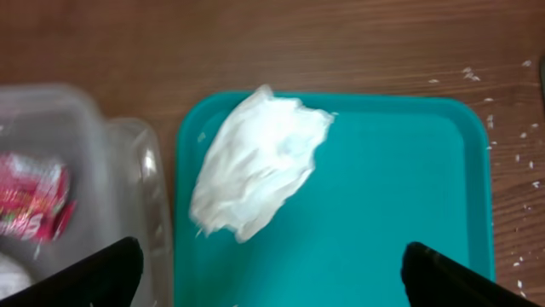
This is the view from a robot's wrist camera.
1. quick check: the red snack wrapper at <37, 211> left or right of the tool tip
Left.
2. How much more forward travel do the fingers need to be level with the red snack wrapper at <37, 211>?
106 millimeters.
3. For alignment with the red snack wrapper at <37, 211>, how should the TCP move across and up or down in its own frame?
Left 189 millimeters; down 66 millimeters.
